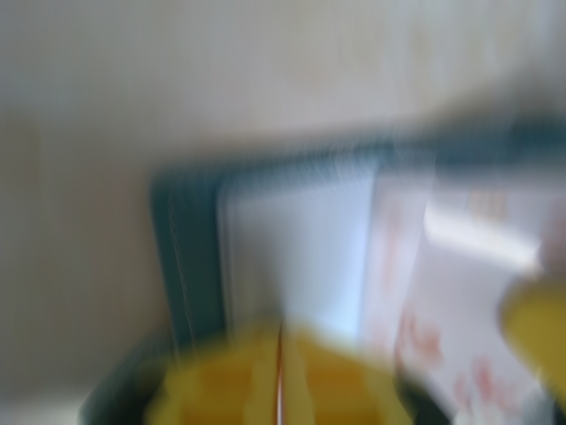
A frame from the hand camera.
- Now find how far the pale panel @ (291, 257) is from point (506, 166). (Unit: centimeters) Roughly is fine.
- Approximately 6 centimeters
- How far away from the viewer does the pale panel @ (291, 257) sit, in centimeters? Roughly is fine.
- Approximately 8 centimeters
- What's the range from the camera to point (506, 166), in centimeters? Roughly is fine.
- Approximately 9 centimeters
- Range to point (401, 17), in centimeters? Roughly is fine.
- Approximately 7 centimeters
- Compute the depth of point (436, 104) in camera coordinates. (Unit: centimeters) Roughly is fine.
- Approximately 9 centimeters
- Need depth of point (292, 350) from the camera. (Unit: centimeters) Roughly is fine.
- Approximately 7 centimeters
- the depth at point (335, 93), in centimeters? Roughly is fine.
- Approximately 7 centimeters
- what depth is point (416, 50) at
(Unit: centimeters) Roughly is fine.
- Approximately 8 centimeters
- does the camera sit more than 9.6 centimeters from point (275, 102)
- No
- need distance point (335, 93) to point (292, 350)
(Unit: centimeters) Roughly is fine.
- Approximately 6 centimeters
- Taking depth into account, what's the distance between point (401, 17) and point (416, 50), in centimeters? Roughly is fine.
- Approximately 1 centimeter
